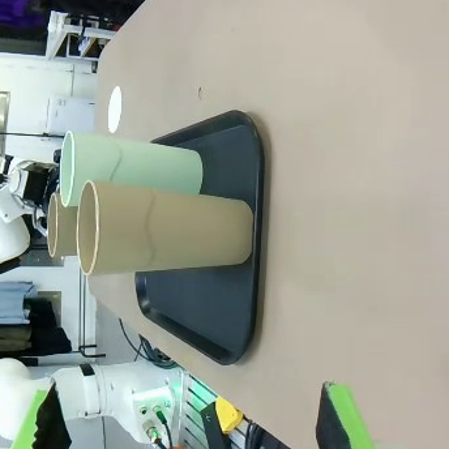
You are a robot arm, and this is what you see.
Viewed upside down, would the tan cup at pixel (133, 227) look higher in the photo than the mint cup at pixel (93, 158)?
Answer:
yes
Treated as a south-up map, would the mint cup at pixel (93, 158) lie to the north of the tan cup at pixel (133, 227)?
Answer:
no
